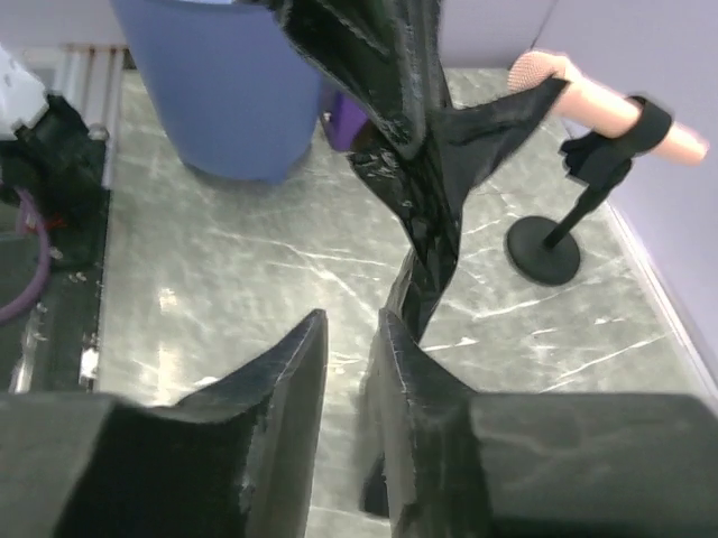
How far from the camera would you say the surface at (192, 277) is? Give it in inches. Around 20.9 inches.
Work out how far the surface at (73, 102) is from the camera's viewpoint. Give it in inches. Around 24.7 inches.
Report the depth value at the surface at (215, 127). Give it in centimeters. Around 49.6 centimeters.
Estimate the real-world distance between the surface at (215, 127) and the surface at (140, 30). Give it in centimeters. Around 11.8 centimeters.
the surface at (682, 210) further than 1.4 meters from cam No.
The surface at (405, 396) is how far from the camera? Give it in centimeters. Around 7.9 centimeters.
